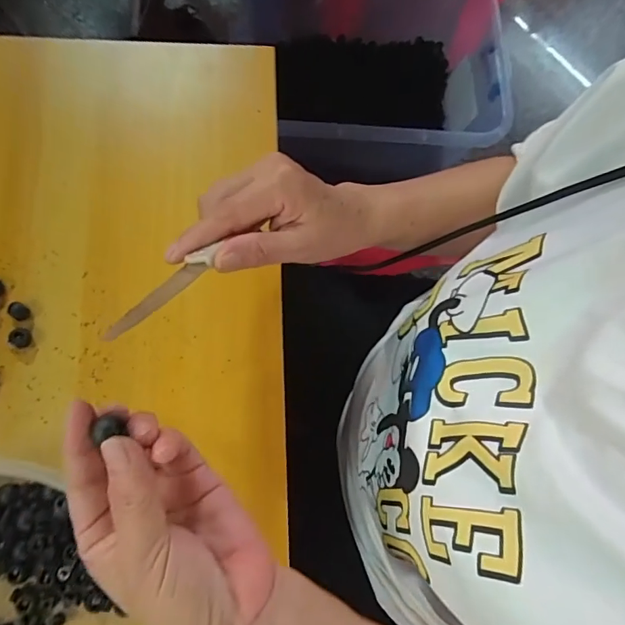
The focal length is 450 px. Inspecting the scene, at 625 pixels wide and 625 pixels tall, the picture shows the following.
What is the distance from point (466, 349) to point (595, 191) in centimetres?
11.0

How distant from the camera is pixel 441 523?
9.61 inches

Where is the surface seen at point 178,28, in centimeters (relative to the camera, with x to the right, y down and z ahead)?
(-30.9, -64.7, 100.7)

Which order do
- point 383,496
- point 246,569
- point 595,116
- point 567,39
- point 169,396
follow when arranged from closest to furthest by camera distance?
point 246,569 < point 595,116 < point 383,496 < point 169,396 < point 567,39

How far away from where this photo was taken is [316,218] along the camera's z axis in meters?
0.274

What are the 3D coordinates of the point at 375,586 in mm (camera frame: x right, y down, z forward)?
(57, 256, 430)

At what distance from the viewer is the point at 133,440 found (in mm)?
194

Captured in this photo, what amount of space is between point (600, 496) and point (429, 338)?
13.4 centimetres

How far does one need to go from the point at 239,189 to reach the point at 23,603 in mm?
315

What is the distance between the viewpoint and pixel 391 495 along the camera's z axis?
1.001 ft

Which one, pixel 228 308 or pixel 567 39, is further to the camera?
pixel 567 39

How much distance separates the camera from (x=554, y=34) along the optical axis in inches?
51.35

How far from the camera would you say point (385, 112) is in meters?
1.102

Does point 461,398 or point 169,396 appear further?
point 169,396

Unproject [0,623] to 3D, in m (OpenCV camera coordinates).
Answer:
(-0.217, 0.216, 0.303)

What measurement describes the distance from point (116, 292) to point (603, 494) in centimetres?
34.4

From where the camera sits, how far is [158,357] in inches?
14.01

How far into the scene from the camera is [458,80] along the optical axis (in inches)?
40.49

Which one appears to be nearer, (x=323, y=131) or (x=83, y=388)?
(x=83, y=388)

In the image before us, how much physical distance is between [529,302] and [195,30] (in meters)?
1.090

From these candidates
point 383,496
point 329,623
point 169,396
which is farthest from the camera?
point 169,396

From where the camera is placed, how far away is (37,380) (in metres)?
0.342

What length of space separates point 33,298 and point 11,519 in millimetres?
162
